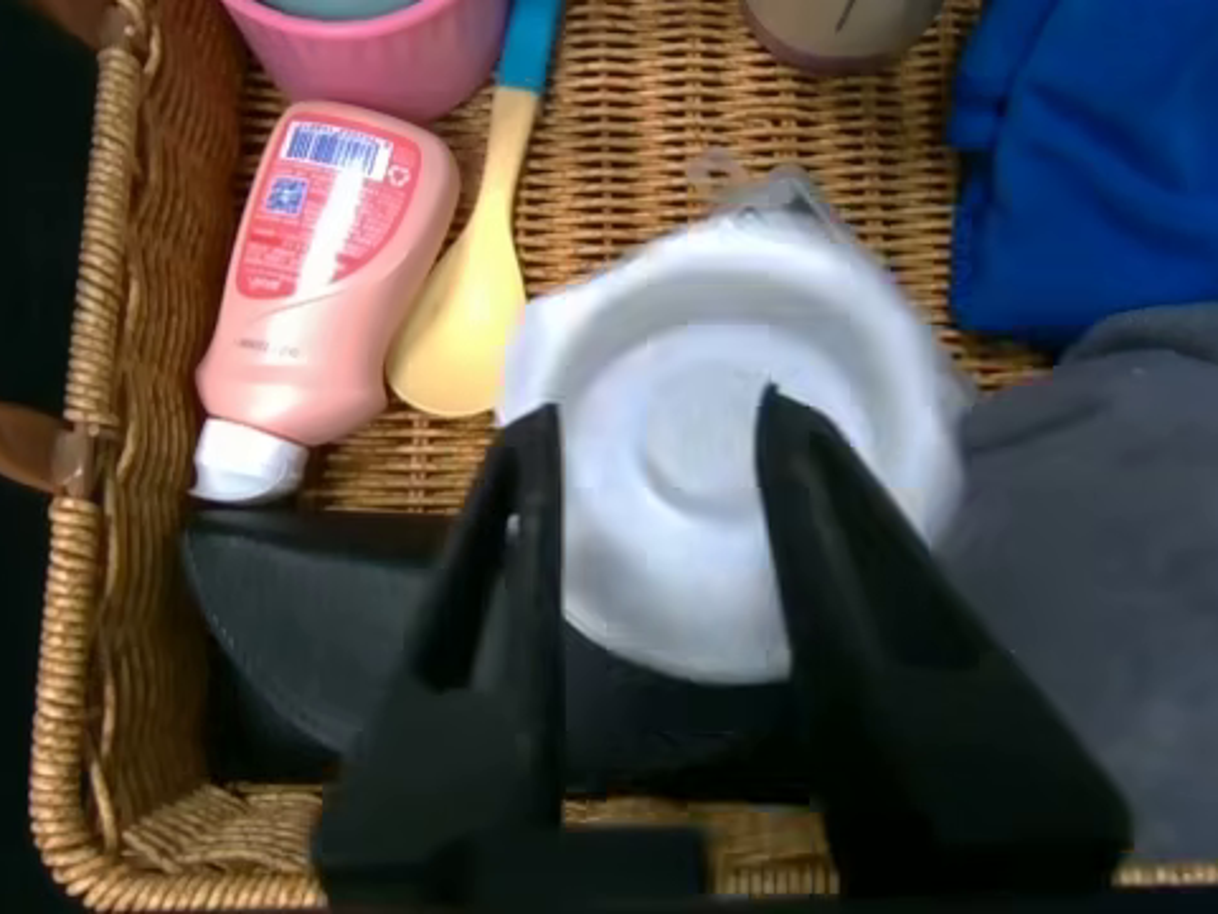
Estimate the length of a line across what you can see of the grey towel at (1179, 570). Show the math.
True size: about 14.1 cm
Edges: (1179, 308), (1179, 856)
Size in the image = 856 - 308 = 548 px
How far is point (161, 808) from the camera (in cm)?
19.5
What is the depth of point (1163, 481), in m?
0.189
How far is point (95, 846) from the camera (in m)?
0.171
